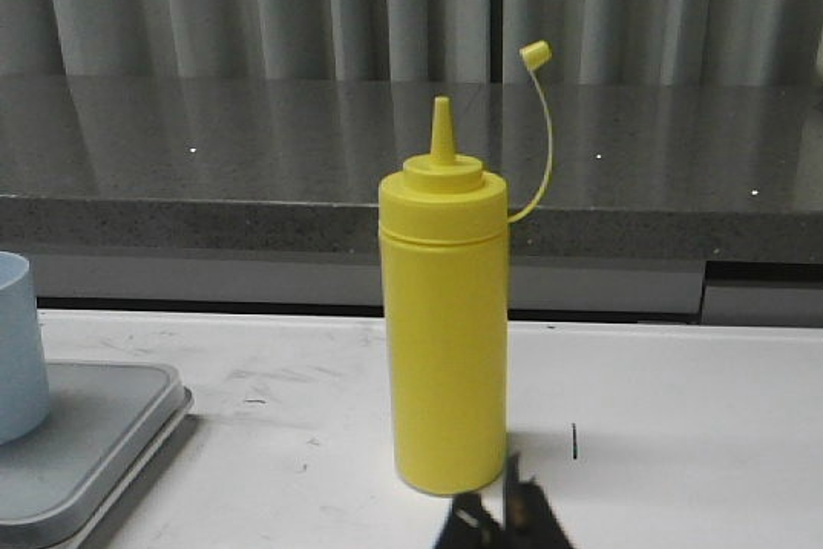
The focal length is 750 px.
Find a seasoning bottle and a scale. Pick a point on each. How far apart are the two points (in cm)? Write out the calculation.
Seasoning bottle: pixel (446, 348), depth ≈ 36.0 cm
Scale: pixel (77, 453), depth ≈ 38.2 cm
Difference across the image ≈ 19.4 cm
Depth difference = 38.2 - 36.0 = 2.2 cm
Straight-line distance = √(difference across the image² + depth difference²) = √(19.4² + 2.2²) = 19.5 cm
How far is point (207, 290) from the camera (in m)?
0.61
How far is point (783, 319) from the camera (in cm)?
58.4
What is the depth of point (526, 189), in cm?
59.2
